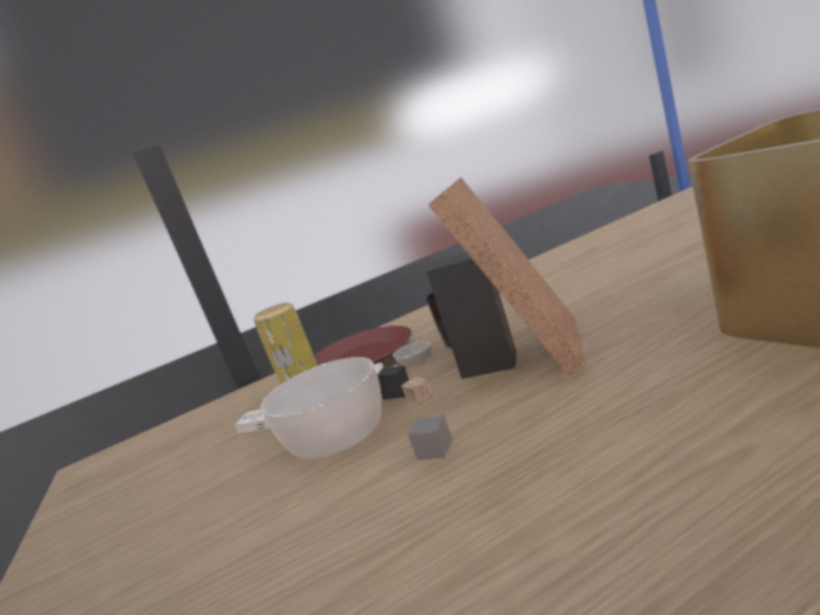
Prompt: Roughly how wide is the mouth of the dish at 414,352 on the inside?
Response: 2 inches

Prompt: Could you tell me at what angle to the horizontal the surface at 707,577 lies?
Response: 0 degrees

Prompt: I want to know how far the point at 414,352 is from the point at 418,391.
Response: 6 inches

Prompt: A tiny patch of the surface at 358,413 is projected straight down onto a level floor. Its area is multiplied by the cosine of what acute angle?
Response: 81 degrees

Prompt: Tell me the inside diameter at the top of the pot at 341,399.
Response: 5 inches

